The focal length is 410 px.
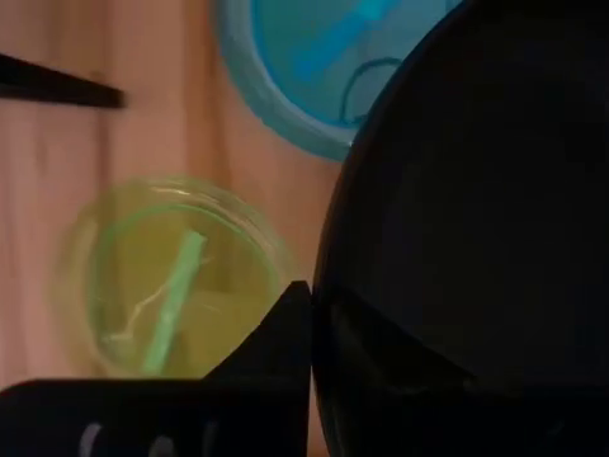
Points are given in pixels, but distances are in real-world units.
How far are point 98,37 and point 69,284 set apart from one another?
0.151m

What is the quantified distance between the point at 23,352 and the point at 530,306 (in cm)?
29.8

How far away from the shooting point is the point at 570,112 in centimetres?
13.9

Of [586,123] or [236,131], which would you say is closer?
[586,123]

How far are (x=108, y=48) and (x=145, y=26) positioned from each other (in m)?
0.025

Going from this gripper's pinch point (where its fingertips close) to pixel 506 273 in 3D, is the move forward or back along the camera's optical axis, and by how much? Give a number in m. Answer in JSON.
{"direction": "forward", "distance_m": 0.027}

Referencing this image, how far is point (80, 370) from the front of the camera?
26.3 centimetres

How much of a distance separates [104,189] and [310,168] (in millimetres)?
124

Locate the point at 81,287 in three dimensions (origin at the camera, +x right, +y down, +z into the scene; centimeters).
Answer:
(-14.2, 3.8, 25.3)

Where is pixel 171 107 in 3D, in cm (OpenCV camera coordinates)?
(-7.6, -6.9, 23.0)

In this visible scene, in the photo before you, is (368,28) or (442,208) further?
(368,28)

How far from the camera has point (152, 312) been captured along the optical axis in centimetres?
25.1

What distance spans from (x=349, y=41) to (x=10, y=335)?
11.10 inches

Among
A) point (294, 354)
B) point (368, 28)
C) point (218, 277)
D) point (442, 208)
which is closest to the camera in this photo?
point (294, 354)

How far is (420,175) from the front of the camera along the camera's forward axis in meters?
0.124

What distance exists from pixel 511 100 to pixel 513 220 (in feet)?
0.123

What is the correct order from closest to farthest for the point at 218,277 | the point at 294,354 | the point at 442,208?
the point at 294,354
the point at 442,208
the point at 218,277

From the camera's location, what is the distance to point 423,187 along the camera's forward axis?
125 mm

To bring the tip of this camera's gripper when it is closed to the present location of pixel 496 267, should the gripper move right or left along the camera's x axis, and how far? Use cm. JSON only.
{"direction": "right", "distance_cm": 5.7}

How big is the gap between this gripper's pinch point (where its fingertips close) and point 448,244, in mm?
47

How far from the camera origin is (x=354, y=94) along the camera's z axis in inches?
8.63

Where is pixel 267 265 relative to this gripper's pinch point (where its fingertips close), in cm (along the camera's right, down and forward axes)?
(-2.7, 0.2, 13.0)

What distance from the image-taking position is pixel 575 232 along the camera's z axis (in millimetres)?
144

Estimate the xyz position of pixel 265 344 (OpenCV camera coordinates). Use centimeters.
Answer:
(-0.7, 2.0, 6.9)

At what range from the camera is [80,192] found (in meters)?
0.242

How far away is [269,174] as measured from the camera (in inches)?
9.12

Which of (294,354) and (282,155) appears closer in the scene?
(294,354)
